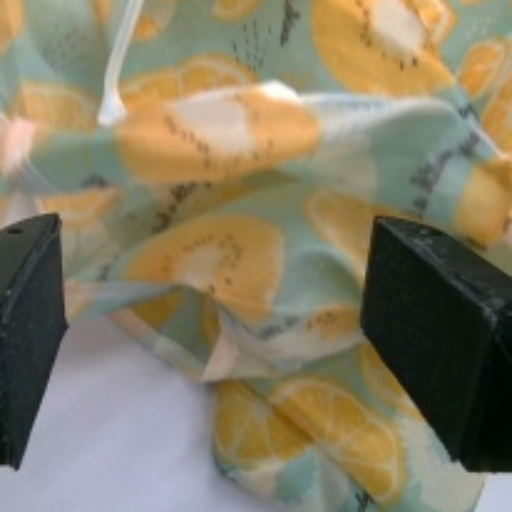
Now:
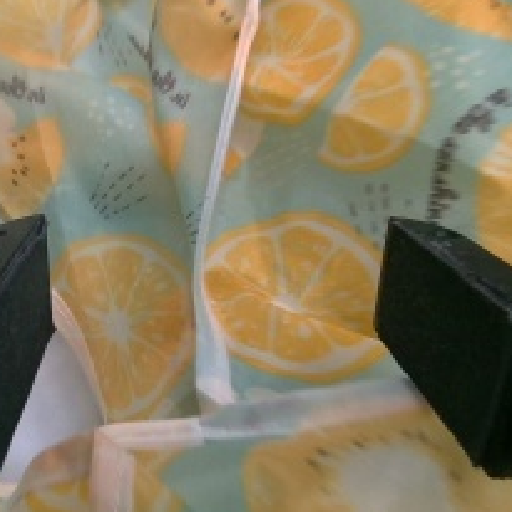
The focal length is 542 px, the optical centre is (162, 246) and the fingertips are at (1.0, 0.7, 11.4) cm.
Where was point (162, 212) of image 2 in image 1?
[97, 68]
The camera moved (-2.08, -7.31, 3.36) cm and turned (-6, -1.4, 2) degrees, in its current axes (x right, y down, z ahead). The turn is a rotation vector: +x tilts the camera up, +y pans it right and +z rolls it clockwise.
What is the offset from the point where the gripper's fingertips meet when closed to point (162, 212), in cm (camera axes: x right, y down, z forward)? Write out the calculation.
Match in image 1: (97, 68)
Lens distortion: small
With the camera's turn undone = (97, 68) rotated by (6, 1.4, -2) degrees = (101, 6)
Shift in y = 6 − 212 = -206 px
Pixels from centre = 6 − 246 = -240 px
Depth = (focal length × move down − pixels from centre × move ahead) ÷ shift = (542 × (-7.31) − (-240) × 3.36) ÷ (-206) = (-3962.02 − (-806.4)) ÷ (-206) = -3155.62 ÷ (-206) = 15.3 cm
Right of the camera = (x − centre x) × depth ÷ focal length = (162 − 162) × 15.3 ÷ 542 = 0.0 cm
Down from the camera = (y − centre y) × depth ÷ focal length = (212 − 246) × 15.3 ÷ 542 = -1.0 cm
From the fingertips = (right, down, depth) − fingertips = (0.0, -1.0, 15.3) − (1.0, 0.7, 11.4) = (-1.0, -1.7, 3.9) cm
Between the fingers? no
